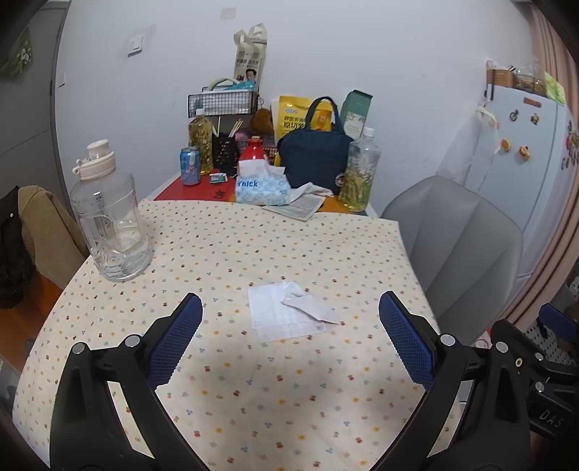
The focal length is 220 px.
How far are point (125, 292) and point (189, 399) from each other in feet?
0.693

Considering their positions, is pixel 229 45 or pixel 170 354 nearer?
pixel 170 354

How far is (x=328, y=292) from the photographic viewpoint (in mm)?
353

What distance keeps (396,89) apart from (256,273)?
0.963 metres

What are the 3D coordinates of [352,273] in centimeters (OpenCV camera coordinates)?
(11.6, 7.6, 39.5)

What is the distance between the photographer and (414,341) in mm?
70

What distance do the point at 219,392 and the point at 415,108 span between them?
117.6 centimetres

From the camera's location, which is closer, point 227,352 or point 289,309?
point 227,352

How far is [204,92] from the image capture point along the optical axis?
667mm

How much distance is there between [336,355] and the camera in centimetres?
25.8

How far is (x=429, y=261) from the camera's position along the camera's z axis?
0.583 m

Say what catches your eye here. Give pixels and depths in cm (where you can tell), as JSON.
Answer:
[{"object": "folded white paper scrap", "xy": [293, 308], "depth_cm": 30.7}, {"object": "clear water jug", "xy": [108, 225]}, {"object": "can", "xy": [190, 166], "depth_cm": 60.7}, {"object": "tissue box", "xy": [262, 186], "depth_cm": 54.6}, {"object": "dotted tablecloth", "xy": [253, 391], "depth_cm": 20.7}]

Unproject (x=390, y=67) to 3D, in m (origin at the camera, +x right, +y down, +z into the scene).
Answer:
(0.443, -0.722, 0.702)

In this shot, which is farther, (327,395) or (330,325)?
(330,325)

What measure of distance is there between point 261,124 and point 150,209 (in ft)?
1.771

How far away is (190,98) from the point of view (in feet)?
2.206

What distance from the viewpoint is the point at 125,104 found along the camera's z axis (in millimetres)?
742

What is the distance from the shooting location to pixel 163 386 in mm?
187
